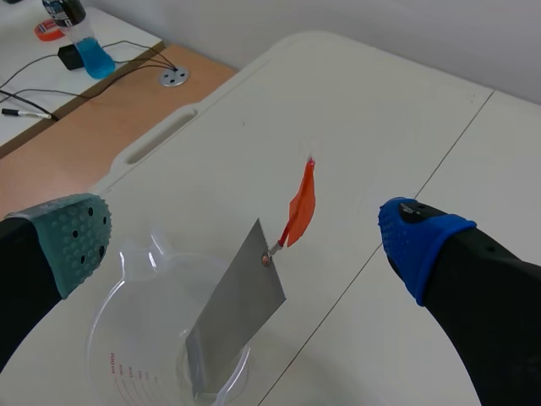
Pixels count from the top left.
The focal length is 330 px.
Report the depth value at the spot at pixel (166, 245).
About 31.1 centimetres
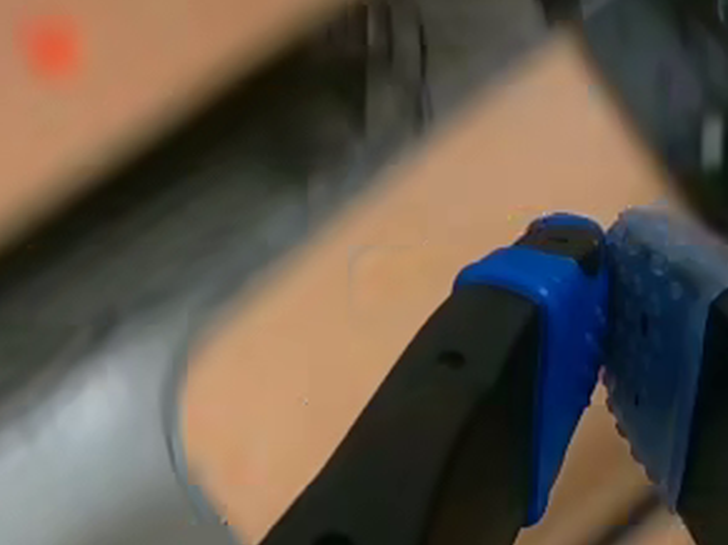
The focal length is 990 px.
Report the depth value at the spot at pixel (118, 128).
About 43.9 centimetres
